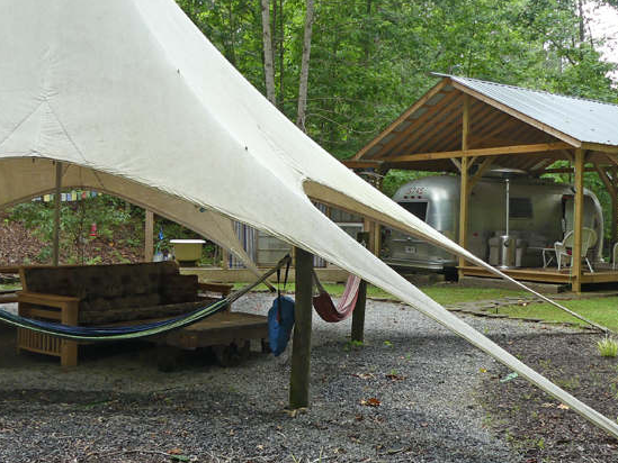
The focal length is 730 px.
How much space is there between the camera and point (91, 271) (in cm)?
656

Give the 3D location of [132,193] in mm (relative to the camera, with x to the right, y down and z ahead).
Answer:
(-2054, -438, 8509)

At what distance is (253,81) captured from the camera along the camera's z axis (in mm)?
16965

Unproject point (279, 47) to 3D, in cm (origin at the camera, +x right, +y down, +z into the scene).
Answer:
(-66, -417, 1663)

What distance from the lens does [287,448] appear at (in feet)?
12.2

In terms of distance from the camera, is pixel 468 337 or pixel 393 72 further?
pixel 393 72

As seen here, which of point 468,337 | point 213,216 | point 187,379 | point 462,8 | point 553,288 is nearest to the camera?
point 468,337

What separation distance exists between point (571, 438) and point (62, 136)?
3.44 meters

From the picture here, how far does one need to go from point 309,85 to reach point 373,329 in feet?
30.4

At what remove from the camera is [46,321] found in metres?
5.82

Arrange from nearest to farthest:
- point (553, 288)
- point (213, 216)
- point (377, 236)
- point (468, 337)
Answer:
point (468, 337) → point (213, 216) → point (553, 288) → point (377, 236)

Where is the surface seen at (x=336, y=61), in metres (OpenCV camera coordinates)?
(0.59, -3.73, 16.08)

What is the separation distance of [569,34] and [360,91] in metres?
12.1

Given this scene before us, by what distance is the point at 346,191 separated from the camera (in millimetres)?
5462

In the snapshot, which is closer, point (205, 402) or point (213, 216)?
point (205, 402)

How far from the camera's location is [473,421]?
14.6 feet

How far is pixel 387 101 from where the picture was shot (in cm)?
1744

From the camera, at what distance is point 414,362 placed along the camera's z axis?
20.5 feet

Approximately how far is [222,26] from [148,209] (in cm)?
942

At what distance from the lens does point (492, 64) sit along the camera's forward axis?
774 inches

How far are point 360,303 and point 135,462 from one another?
12.8 feet

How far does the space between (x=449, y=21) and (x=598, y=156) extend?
6422mm

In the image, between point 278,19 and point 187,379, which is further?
point 278,19
